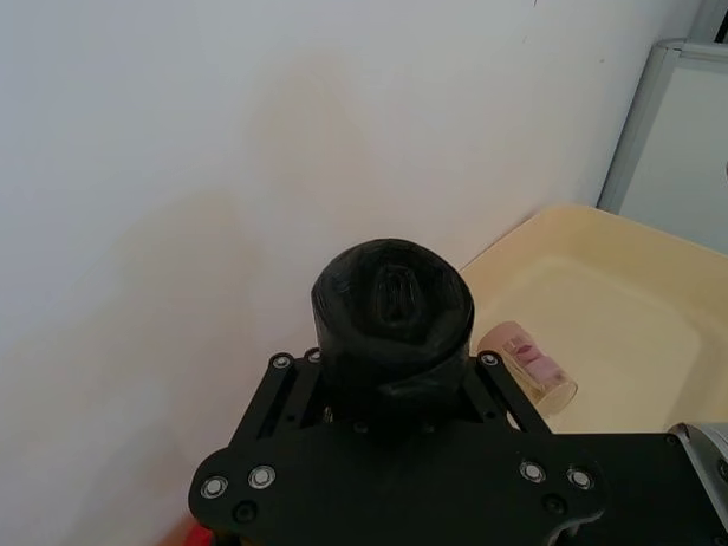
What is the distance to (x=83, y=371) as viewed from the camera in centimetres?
19.1

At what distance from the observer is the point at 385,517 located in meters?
0.09

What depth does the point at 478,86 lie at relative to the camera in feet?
1.15

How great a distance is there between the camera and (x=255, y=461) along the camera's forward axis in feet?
0.34

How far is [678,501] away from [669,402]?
0.40 metres

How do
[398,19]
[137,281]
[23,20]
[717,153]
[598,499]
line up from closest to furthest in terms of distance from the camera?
1. [598,499]
2. [23,20]
3. [137,281]
4. [398,19]
5. [717,153]

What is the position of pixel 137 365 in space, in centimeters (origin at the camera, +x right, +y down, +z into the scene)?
(-10.2, 4.2, 21.0)

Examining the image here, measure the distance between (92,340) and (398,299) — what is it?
14.2 cm

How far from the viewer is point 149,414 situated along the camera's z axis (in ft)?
0.74

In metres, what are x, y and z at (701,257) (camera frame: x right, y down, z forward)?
(0.373, -0.018, 0.505)

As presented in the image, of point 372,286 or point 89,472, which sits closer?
point 372,286

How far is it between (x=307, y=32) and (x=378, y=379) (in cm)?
17.6

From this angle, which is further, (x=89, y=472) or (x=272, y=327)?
(x=272, y=327)

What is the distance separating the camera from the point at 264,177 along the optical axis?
8.97 inches

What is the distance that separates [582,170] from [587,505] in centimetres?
62.4

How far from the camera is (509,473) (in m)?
0.10

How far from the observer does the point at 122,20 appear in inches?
6.14

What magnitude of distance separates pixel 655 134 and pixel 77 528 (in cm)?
82.0

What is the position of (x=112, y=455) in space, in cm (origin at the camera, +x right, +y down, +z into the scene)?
(-11.8, 8.6, 21.8)

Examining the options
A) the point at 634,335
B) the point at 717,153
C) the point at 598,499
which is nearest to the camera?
the point at 598,499

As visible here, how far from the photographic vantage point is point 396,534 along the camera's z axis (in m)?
0.09

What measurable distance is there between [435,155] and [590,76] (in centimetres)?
29.9

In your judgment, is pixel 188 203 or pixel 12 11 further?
pixel 188 203
